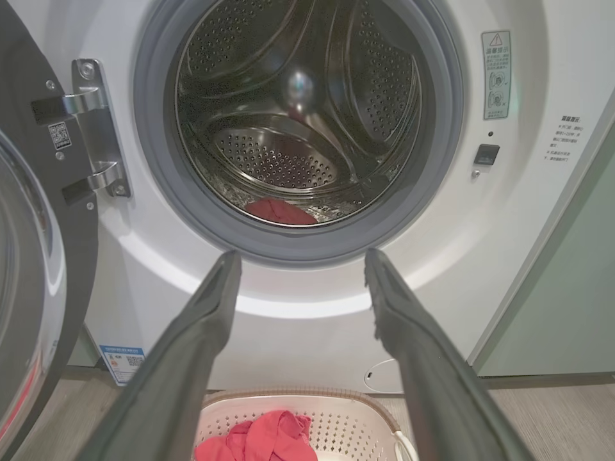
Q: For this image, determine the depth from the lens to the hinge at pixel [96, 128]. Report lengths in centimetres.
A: 31.4 cm
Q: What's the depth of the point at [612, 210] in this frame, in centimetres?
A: 36.6 cm
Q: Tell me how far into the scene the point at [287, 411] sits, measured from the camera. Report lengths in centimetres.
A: 46.3 cm
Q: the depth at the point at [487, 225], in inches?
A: 14.6 in
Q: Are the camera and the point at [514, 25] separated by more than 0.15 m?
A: Yes
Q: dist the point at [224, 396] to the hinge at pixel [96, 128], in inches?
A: 14.7 in
